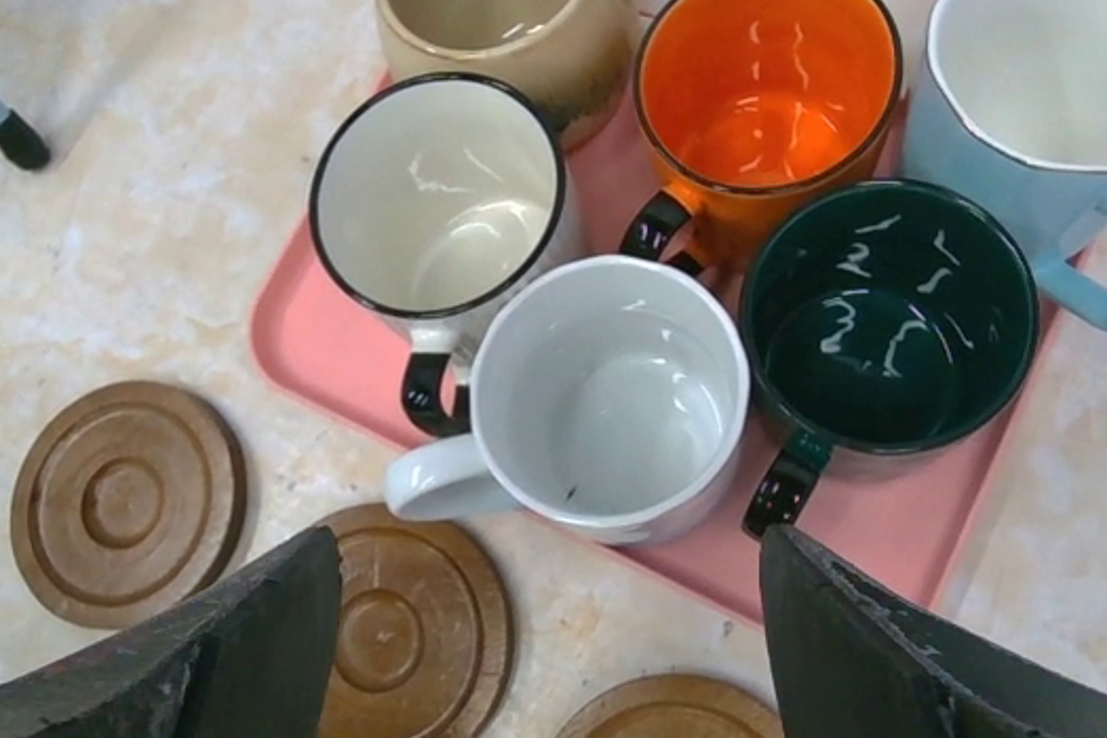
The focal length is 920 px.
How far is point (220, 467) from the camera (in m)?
0.39
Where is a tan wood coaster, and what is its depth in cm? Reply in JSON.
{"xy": [129, 483], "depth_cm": 40.0}
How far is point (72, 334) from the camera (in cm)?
43.2
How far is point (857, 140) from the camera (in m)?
0.35
